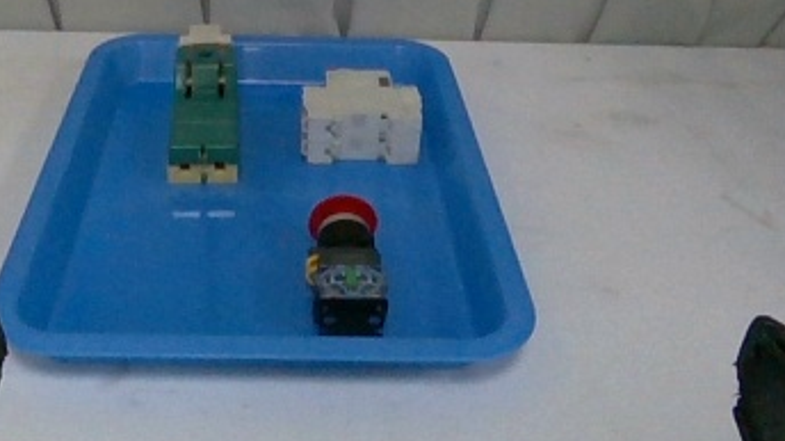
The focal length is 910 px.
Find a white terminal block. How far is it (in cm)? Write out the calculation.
Pixel: (357, 115)
Opposite edges: (302, 116), (421, 116)
Apparent span = 421 - 302 = 119 px
Actual span: about 7.6 cm
Depth = focal length * actual span / apparent span = 910 * 7.6 / 119 = 58.1 cm
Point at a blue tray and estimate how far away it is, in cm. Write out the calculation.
Pixel: (133, 263)
Opposite edges: (32, 196), (495, 204)
Apparent span = sqrt((495 - 32)^2 + (204 - 196)^2) = 463 px
Actual span: about 25.7 cm
Depth = focal length * actual span / apparent span = 910 * 25.7 / 463 = 50.5 cm
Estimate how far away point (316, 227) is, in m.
0.502
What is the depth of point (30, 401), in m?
0.422
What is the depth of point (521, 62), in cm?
72.4
